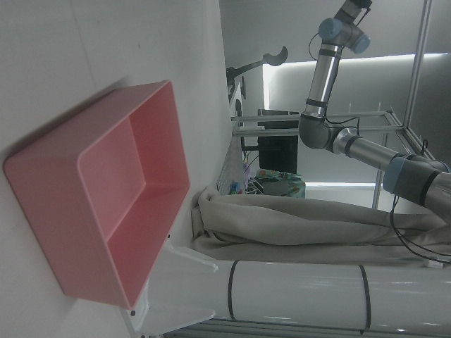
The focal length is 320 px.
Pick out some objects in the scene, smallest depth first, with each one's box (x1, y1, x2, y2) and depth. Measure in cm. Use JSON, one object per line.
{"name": "pink plastic box", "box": [4, 82, 189, 308], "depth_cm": 55.6}
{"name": "beige cloth", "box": [192, 188, 451, 266], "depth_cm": 102.1}
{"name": "metal frame", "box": [231, 0, 435, 208], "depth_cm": 152.7}

